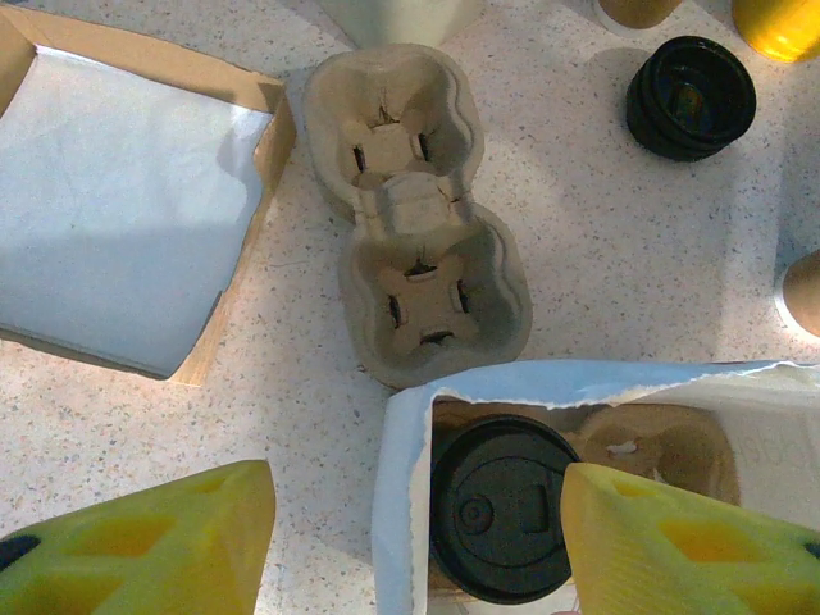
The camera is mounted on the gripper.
Query: What's the distance between the gripper's fingertips and the paper-lined cardboard box seen at (122, 212), in cm? Leave out the unit.
Result: 34.8
Query: Please say distance from gripper finger tip until the empty pulp cup carrier seen at (417, 218). Give it in cm. Leave out the unit.
Result: 21.6
